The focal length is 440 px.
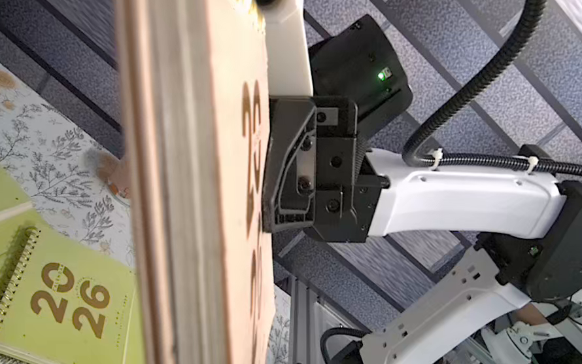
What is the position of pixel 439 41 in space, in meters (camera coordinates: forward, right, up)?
(0.717, 0.230, 0.207)

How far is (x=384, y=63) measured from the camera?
0.307 metres

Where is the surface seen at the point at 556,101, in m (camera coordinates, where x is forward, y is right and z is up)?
(0.750, 0.427, 0.121)

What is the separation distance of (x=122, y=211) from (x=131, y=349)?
0.221 meters

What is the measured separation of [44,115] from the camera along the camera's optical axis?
0.662 meters

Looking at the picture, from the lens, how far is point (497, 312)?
1.633ft

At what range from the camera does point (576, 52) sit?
71.9cm

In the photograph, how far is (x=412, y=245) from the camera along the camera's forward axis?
860 millimetres

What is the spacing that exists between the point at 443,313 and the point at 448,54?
39.9 cm

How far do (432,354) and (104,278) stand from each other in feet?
1.307

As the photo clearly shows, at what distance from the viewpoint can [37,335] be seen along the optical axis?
0.409m

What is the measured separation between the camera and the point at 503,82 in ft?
2.424

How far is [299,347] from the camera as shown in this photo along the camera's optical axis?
0.738 meters

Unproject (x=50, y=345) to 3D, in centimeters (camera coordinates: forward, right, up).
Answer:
(41.2, -23.6, -14.9)

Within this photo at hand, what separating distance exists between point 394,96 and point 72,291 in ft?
1.273

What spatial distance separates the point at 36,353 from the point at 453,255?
72.1 cm

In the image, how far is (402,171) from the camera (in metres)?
0.379
